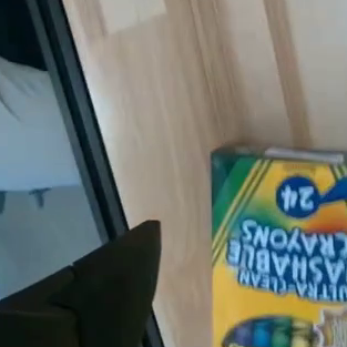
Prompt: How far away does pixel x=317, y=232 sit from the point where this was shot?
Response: Roughly 0.119 m from the viewpoint.

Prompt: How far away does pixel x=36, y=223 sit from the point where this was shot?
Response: Roughly 1.318 m from the viewpoint.

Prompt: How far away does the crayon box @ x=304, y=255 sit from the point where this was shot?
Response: Roughly 0.123 m from the viewpoint.

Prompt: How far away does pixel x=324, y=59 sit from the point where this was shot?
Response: Roughly 0.133 m from the viewpoint.

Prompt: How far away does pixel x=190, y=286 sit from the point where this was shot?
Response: Roughly 0.191 m from the viewpoint.

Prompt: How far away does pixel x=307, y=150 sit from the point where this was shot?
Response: Roughly 0.143 m from the viewpoint.

